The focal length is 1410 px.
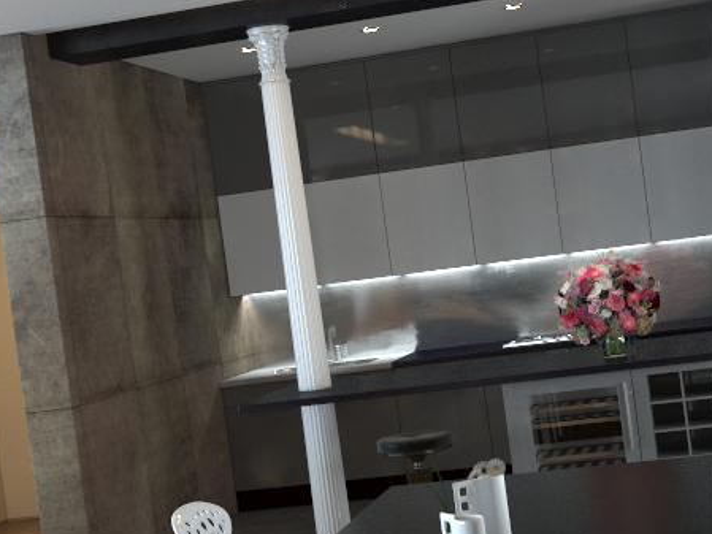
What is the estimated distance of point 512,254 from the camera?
9549 millimetres

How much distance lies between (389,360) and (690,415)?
2.88 metres

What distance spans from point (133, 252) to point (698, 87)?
3.83 meters

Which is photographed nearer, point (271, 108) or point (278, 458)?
point (271, 108)

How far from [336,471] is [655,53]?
370 cm

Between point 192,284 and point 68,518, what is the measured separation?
2.31m

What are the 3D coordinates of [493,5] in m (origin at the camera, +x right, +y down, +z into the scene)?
(0.82, -1.55, 8.34)

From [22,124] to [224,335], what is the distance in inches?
111

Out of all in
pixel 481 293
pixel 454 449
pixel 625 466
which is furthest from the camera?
pixel 481 293

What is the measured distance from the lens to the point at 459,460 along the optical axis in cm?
926

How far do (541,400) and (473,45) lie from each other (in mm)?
3444

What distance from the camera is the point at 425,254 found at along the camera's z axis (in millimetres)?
9691

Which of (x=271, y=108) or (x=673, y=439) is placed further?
(x=271, y=108)

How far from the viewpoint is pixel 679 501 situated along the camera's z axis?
13.8 feet

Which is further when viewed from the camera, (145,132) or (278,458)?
(278,458)

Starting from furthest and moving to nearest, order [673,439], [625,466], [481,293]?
1. [481,293]
2. [673,439]
3. [625,466]

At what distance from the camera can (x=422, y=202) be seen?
9690mm

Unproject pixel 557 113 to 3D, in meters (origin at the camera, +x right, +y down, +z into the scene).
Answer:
(1.36, -1.04, 9.45)

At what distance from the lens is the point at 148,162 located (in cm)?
890

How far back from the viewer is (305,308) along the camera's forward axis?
7.55m

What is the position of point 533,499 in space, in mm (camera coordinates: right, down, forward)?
(581, 763, 4564)

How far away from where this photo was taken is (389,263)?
32.0 feet

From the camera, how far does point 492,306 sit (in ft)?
32.7
